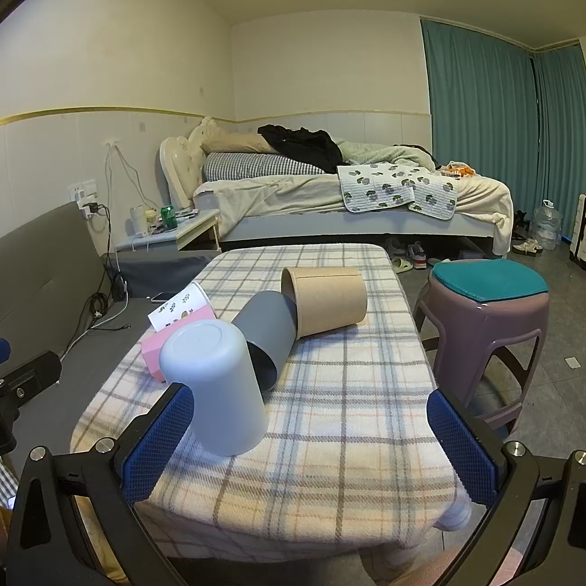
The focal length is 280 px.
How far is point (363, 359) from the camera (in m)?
0.307
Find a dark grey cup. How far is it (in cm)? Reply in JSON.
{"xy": [267, 318], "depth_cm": 27.5}
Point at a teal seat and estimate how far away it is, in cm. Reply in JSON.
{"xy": [497, 280], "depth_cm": 53.2}
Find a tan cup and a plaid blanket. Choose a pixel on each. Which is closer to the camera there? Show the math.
Tan cup: at (330, 296), depth ≈ 31.2 cm
Plaid blanket: at (348, 468), depth ≈ 19.4 cm
Compare the depths: 19.4 < 31.2
Closer: plaid blanket
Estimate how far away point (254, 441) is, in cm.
21.5
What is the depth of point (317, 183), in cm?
144.1
